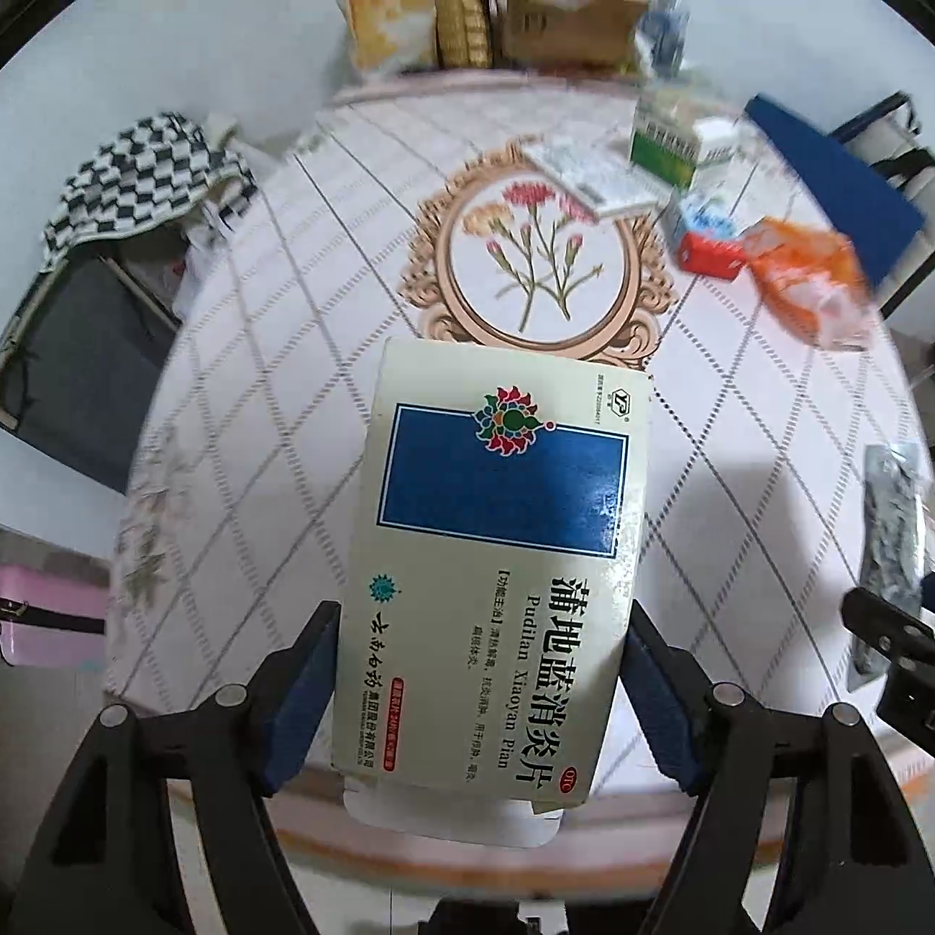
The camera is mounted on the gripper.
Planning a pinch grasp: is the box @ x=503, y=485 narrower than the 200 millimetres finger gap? yes
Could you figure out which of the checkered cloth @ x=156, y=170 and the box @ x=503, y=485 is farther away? the checkered cloth
